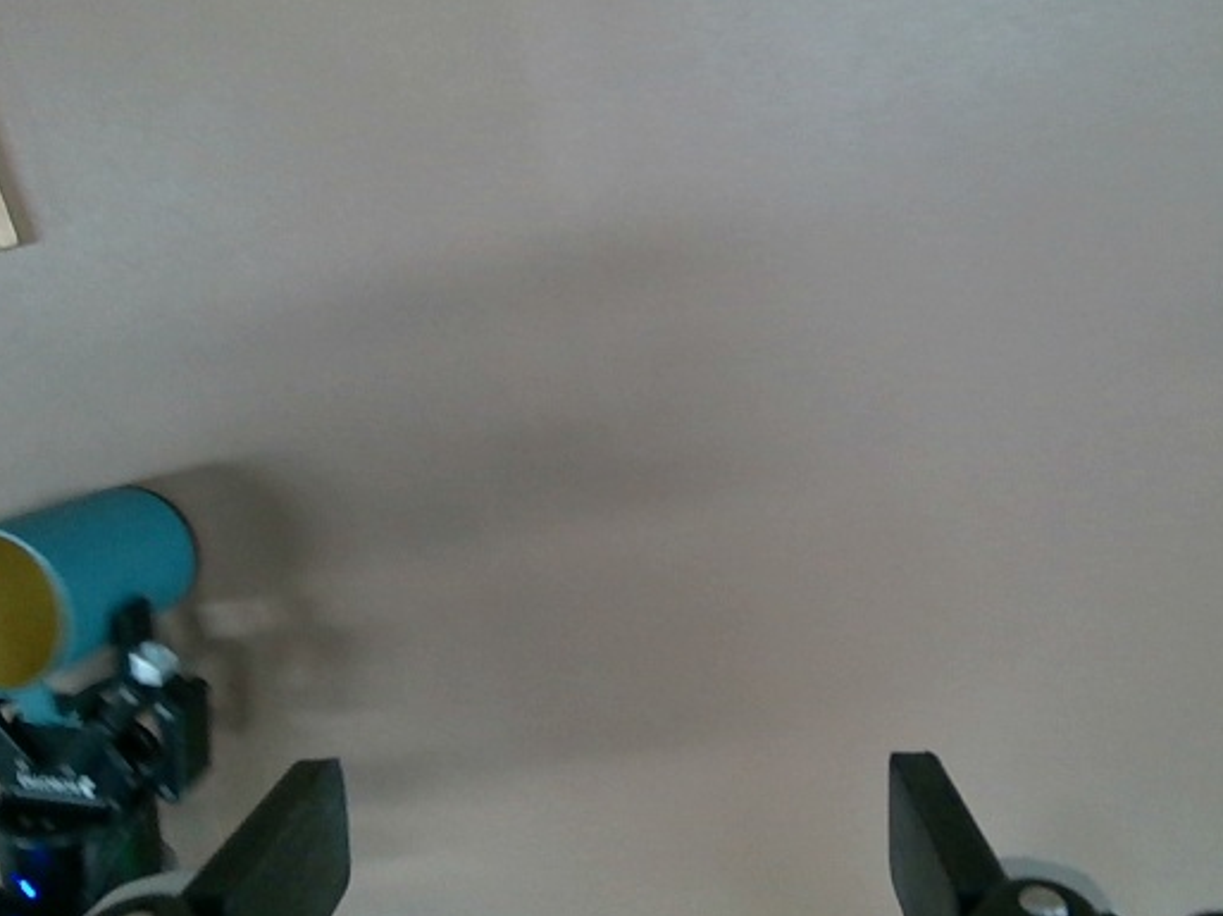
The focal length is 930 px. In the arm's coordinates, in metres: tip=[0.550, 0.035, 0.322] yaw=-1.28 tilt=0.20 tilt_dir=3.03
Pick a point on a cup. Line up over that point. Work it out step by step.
Cup: at (60, 576)
Where the gripper would land: (701, 364)
Gap right in the image ≈ -0.285 m
Gap up in the image ≈ -0.073 m
Image right, in the arm's axes = (cos(yaw), sin(yaw)) = (cos(-1.28), sin(-1.28)) = (0.287, -0.958)
Image up, in the arm's axes = (-sin(yaw), cos(yaw)) = (0.958, 0.287)
Move = gap right × image right + gap up × image up = -0.285 × (0.287, -0.958) + (-0.073) × (0.958, 0.287) = (-0.152, 0.252) m
New position = tip + move = (0.550, 0.035) + (-0.152, 0.252) = (0.398, 0.287) m
Length of the move = √((-0.152)² + 0.252²) = 0.294 m
Lined up already (within 0.02 m)? 0.294 ≥ 0.02, so no
